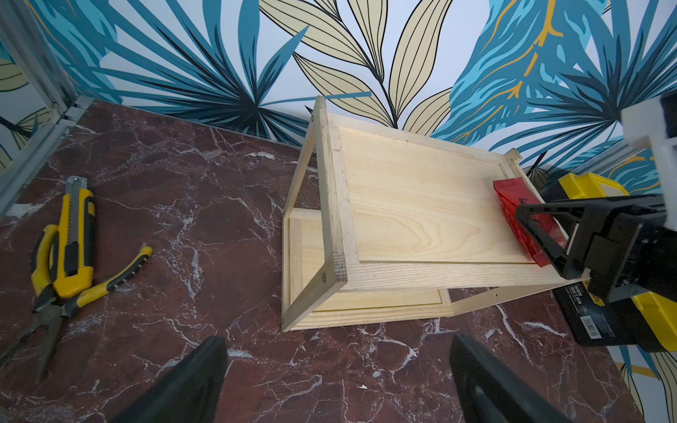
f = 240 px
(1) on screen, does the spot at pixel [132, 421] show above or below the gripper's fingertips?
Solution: Below.
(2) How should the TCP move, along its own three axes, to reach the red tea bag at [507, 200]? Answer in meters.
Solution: 0.201 m right / 0.028 m down / 0.192 m forward.
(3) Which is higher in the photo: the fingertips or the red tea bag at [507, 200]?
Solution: The red tea bag at [507, 200].
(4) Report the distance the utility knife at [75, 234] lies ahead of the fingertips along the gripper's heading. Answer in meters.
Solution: 0.188 m.
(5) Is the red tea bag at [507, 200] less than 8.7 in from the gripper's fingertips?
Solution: No.
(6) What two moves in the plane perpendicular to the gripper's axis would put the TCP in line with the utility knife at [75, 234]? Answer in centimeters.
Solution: 32.7 cm left / 6.9 cm down.
